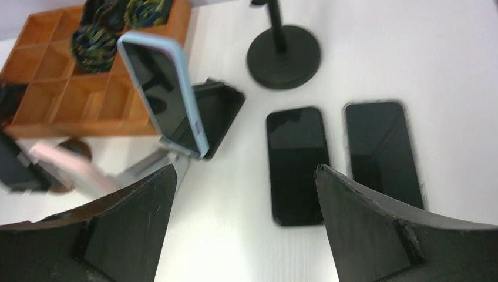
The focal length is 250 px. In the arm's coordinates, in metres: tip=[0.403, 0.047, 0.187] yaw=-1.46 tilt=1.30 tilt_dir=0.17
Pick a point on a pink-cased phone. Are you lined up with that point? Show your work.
Pink-cased phone: pixel (71, 168)
Going straight down, the gripper lands at: (278, 211)
Error right in the image: about -0.150 m
Error up in the image: about 0.017 m
Image right, in the arm's axes = (cos(yaw), sin(yaw)) = (cos(-1.46), sin(-1.46)) = (0.111, -0.994)
Image up, in the arm's axes = (-sin(yaw), cos(yaw)) = (0.994, 0.111)
Move = error right * image right + error up * image up = -0.150 * (0.111, -0.994) + 0.017 * (0.994, 0.111) = (0.000, 0.151) m
Target = tip + move = (0.403, 0.047) + (0.000, 0.151) = (0.403, 0.198) m
Length of the move = sqrt(0.000^2 + 0.151^2) = 0.151 m
Lined up (within 0.02 m)? 0.151 >= 0.02, so no
